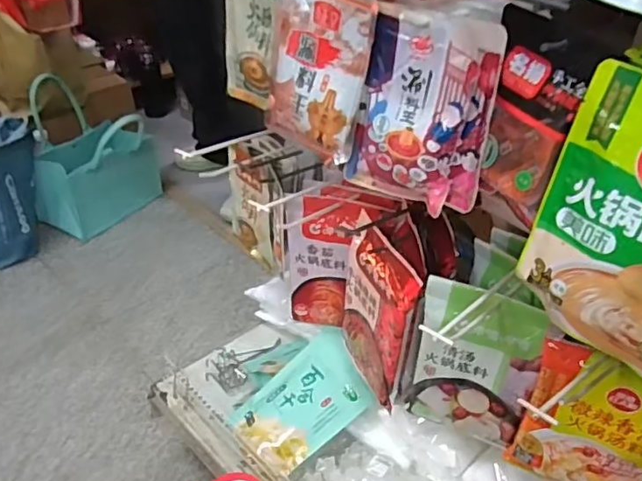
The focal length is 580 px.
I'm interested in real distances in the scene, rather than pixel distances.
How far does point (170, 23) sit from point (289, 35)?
1094mm

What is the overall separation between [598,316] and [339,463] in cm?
51.2

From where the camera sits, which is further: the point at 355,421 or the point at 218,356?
the point at 218,356

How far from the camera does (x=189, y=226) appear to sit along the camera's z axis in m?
1.609

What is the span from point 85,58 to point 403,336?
1276 millimetres

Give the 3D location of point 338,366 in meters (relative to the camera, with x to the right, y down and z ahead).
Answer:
(0.029, 0.196, 0.889)

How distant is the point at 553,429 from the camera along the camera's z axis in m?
0.637

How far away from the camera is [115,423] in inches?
44.62

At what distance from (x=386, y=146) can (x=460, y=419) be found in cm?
38.6

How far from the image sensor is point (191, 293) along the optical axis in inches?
55.87

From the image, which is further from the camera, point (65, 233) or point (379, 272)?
point (65, 233)

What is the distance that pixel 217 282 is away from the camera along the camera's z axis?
144.0 centimetres

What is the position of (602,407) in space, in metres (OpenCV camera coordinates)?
(0.299, 0.178, 0.587)

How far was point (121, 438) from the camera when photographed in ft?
3.630

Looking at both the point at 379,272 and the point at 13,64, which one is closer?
the point at 379,272

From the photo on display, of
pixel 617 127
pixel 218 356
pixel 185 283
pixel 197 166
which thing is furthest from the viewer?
pixel 197 166

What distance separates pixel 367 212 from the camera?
756mm

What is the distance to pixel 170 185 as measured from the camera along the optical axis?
176.4cm

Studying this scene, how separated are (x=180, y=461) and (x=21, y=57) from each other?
1020 millimetres

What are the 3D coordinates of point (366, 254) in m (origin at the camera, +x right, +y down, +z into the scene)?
(0.059, 0.019, 0.734)

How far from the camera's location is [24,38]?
141.2 cm

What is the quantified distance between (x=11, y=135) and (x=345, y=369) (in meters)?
1.044

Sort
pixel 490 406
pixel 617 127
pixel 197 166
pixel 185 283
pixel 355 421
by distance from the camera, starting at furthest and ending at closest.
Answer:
1. pixel 197 166
2. pixel 185 283
3. pixel 355 421
4. pixel 490 406
5. pixel 617 127
